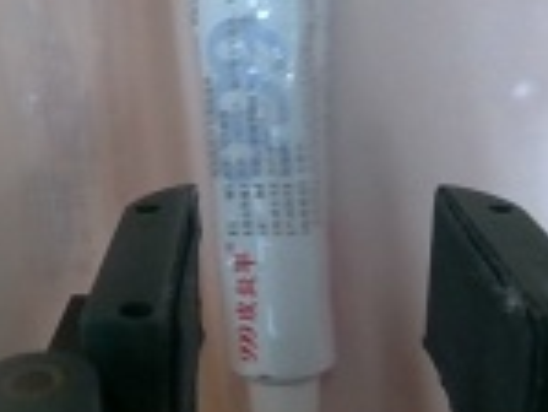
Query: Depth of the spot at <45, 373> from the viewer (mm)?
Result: About 72mm
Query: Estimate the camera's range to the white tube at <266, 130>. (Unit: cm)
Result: About 15.6cm
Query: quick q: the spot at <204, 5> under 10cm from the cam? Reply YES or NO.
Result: NO
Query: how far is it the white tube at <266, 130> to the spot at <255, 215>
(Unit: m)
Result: About 0.017m
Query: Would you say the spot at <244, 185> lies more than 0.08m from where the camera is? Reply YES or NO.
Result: YES
